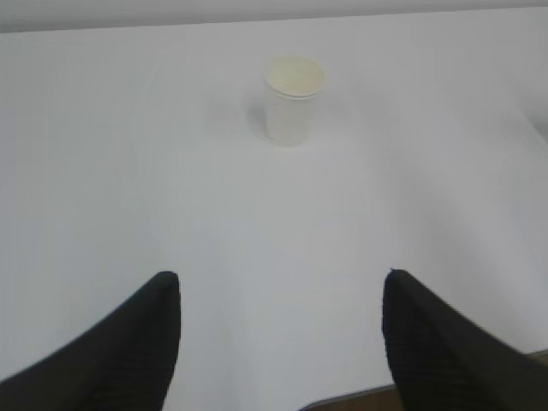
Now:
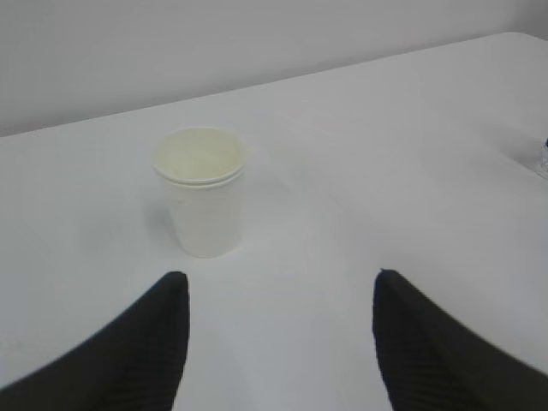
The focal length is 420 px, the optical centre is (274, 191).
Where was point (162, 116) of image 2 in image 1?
[266, 30]
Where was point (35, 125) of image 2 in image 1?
[172, 19]
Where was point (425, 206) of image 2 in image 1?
[444, 145]
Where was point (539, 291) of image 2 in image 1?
[497, 216]
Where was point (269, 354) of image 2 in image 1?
[309, 208]
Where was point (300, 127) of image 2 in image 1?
[372, 62]
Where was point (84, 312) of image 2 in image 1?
[205, 159]
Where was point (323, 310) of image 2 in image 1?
[349, 193]
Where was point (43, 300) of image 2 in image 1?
[181, 146]
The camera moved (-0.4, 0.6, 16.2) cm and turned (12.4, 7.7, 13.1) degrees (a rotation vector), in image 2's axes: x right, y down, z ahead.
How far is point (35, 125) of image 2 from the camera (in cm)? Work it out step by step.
Same point in image 1: (172, 19)
Lens distortion: small
Without the rotation = (172, 19) rotated by (-12.4, -7.7, -13.1) degrees = (91, 145)
Parallax in x = 91 - 35 = 56 px
Pixels from centre = 91 - 274 = -183 px
Depth = (focal length × move right - pixels from centre × move ahead) / parallax = (420 × (-0.4) - (-183) × 16.2) / 56 = (-168 - (-2964.6)) / 56 = 2796.6 / 56 = 49.9 cm
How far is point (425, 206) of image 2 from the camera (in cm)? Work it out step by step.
Same point in image 1: (444, 145)
Lens distortion: small
Without the rotation = (444, 145) rotated by (-12.4, -7.7, -13.1) degrees = (377, 206)
Parallax in x = 377 - 425 = -48 px
Pixels from centre = 377 - 274 = 103 px
Depth = (focal length × move right - pixels from centre × move ahead) / parallax = (420 × (-0.4) - 103 × 16.2) / (-48) = (-168 - 1668.6) / (-48) = -1836.6 / (-48) = 38.3 cm
